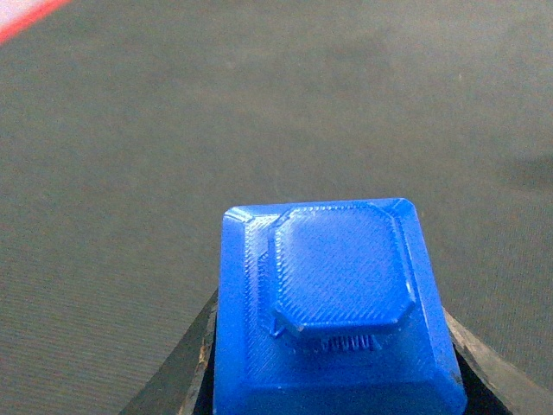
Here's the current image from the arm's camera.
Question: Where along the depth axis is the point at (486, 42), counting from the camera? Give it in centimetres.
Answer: About 49.0 centimetres from the camera.

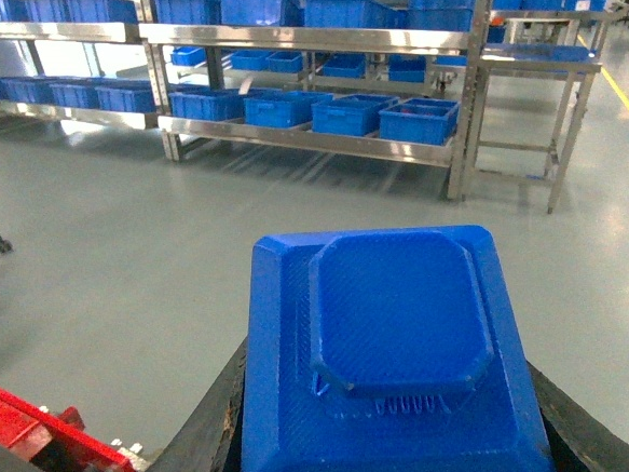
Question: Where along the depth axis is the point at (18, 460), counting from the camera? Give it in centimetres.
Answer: About 37.4 centimetres from the camera.

